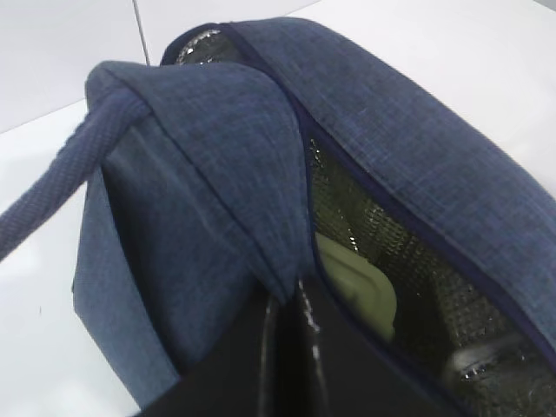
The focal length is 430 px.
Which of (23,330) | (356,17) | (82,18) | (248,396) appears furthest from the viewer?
(356,17)

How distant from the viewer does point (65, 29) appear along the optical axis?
38.6 cm

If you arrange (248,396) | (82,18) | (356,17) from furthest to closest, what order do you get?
(356,17), (82,18), (248,396)

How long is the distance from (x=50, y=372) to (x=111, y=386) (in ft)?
0.13

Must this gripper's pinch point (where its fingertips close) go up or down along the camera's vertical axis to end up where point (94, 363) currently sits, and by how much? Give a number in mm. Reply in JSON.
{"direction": "down", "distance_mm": 72}

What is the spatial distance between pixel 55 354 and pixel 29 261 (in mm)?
76

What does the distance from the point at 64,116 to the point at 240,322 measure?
1.301 ft

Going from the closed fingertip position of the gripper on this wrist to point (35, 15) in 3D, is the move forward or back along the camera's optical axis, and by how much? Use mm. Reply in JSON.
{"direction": "forward", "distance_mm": 242}

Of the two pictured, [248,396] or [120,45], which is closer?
[248,396]

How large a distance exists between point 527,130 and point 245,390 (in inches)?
18.14

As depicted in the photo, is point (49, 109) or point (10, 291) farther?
point (49, 109)

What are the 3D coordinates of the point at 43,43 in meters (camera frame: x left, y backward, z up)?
(0.206, -0.380, 0.133)

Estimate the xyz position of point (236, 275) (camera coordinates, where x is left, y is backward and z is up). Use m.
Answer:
(0.009, -0.096, -0.018)

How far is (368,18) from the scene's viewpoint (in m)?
0.56

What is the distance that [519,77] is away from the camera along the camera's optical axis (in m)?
0.49

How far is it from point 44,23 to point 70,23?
22 mm

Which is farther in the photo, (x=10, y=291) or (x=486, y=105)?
(x=486, y=105)

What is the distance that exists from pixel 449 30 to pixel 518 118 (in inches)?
6.58

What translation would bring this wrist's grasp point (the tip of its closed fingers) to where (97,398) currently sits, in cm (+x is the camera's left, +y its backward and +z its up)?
(11.2, -14.2, -8.8)

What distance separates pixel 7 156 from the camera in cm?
37.6

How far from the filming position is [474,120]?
0.44 meters

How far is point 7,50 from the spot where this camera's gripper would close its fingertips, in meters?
0.37

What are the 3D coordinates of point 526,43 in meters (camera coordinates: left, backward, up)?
(-0.312, -0.541, 0.189)

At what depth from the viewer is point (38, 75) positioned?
0.39 metres

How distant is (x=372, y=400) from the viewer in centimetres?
6.4

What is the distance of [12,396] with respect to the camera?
0.839 ft

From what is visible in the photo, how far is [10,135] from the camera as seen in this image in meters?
0.39
